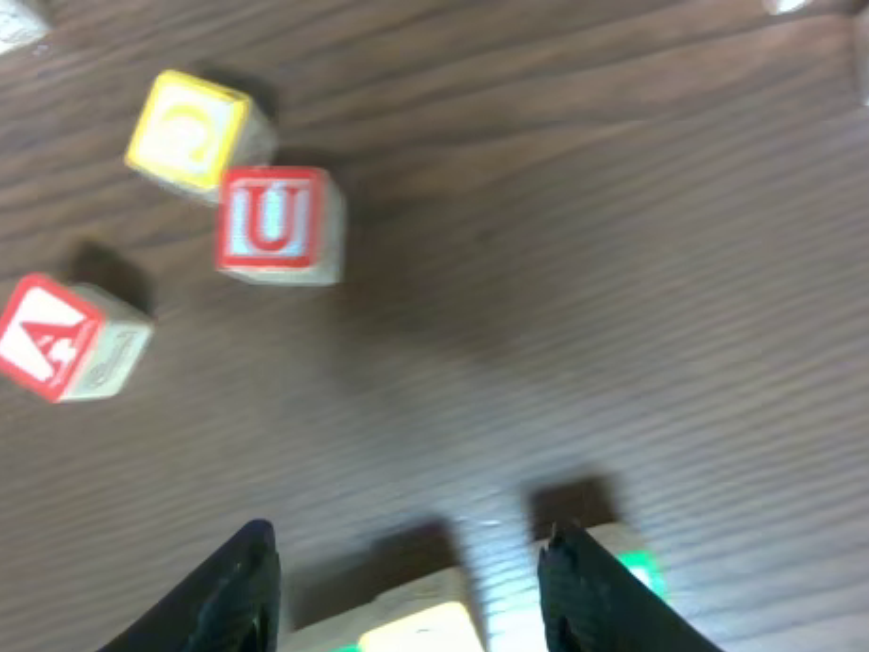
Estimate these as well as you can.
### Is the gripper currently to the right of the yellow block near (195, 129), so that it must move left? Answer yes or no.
yes

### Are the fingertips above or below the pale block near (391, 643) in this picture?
above

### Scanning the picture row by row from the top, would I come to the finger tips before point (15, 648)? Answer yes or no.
yes

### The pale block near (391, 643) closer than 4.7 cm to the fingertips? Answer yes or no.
no

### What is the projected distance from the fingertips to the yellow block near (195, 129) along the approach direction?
approx. 0.118 m

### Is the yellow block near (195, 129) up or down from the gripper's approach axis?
up

